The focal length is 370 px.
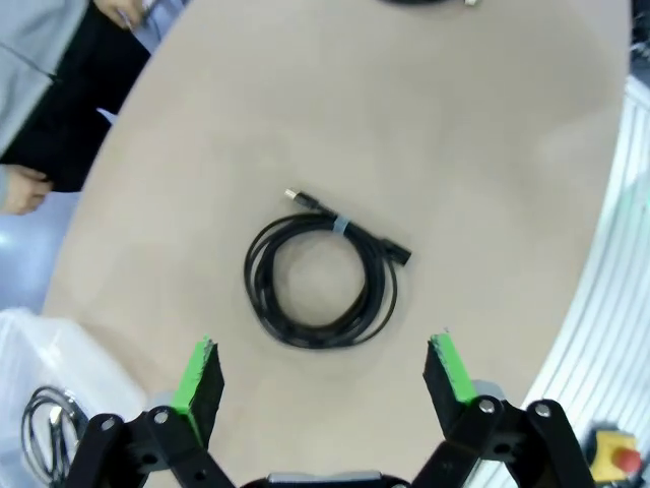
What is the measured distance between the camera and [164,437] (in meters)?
0.084

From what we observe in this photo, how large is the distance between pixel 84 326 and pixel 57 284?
3.11 inches

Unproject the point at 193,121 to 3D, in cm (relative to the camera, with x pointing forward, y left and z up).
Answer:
(40.3, 15.5, 15.4)

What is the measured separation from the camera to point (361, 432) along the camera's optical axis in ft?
1.151

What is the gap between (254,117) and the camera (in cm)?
39.2

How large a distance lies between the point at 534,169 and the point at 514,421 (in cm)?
33.7

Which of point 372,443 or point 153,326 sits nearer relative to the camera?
point 372,443

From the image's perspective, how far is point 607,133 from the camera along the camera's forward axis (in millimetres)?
334

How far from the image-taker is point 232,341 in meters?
0.376

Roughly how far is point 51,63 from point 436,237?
0.632 m

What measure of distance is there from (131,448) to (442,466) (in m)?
0.084

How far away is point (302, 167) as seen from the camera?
38.0 cm

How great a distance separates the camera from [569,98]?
34.4 cm

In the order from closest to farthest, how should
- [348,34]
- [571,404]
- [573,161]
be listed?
1. [573,161]
2. [348,34]
3. [571,404]

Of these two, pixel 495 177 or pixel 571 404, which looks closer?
pixel 495 177

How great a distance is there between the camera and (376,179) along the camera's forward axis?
36.8cm

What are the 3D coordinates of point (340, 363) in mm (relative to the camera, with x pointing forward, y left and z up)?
(359, -17, -113)

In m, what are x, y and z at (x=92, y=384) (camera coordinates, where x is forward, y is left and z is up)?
(0.307, 0.236, -0.137)

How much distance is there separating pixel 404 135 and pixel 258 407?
12.87 inches

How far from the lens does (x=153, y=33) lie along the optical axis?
1444 millimetres

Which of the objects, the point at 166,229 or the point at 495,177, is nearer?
the point at 495,177

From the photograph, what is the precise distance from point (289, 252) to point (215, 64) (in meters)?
0.256

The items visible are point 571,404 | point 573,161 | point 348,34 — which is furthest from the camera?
point 571,404
